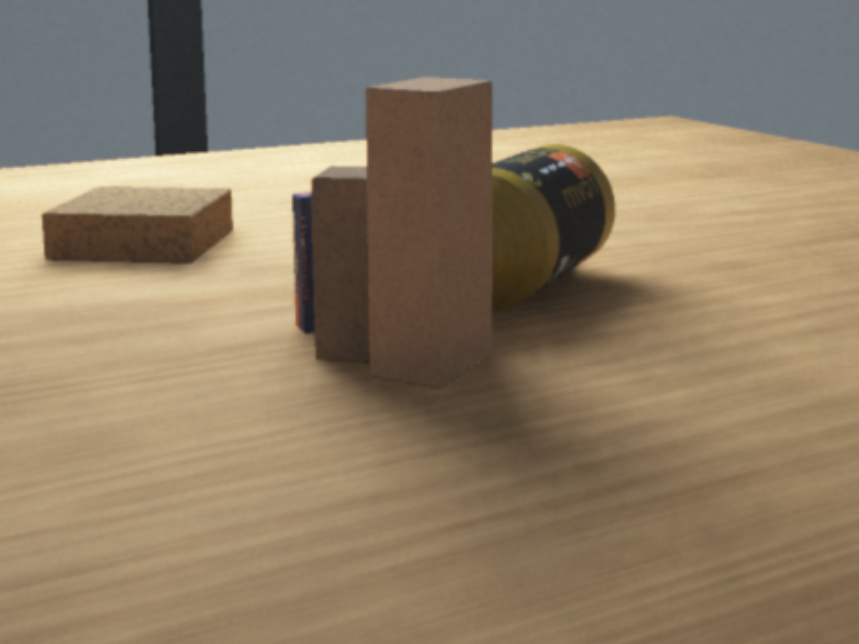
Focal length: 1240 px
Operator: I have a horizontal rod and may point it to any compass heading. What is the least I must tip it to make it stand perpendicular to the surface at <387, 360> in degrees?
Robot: About 0°.
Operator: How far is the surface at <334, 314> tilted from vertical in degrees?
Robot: About 0°.
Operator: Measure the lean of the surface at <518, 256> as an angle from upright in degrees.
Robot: About 2°.
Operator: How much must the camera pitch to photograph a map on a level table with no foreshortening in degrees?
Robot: About 73°.
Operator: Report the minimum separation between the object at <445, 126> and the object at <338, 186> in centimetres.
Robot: About 0.7 cm.
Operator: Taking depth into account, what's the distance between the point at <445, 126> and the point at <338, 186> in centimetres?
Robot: About 5.6 cm.
